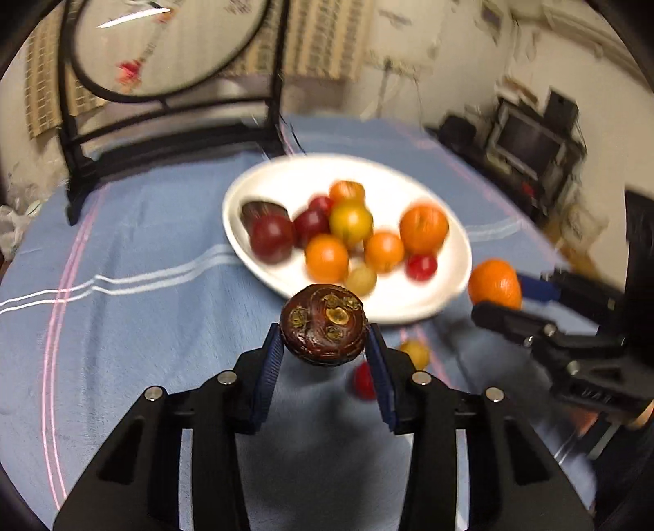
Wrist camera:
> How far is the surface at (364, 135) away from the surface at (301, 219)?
428 millimetres.
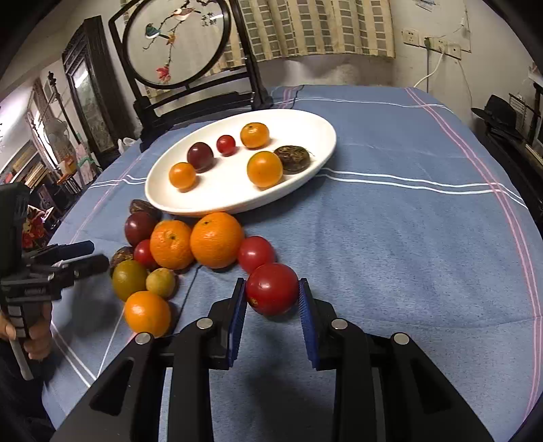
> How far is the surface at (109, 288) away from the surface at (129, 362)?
185 millimetres.
